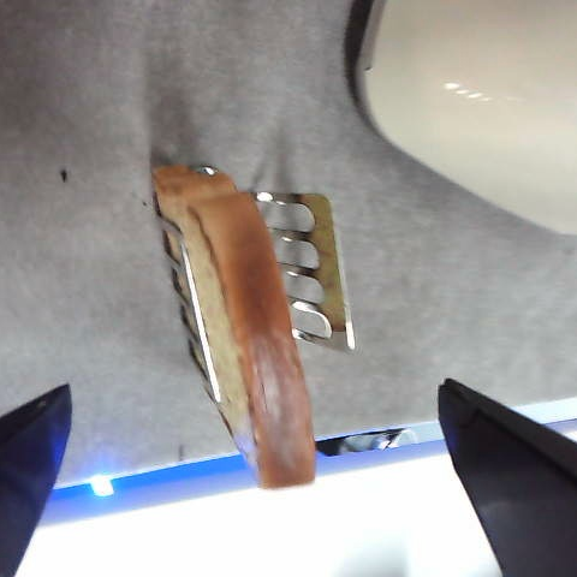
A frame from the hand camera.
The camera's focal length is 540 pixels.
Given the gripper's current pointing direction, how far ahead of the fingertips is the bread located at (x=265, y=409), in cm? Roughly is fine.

3 centimeters

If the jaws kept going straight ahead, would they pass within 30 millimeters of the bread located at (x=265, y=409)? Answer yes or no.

yes

